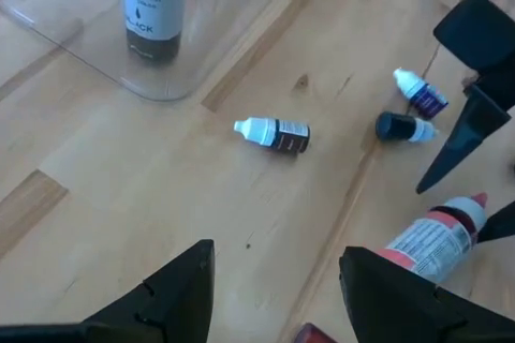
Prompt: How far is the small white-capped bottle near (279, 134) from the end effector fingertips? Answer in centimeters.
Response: ~12.6 centimeters

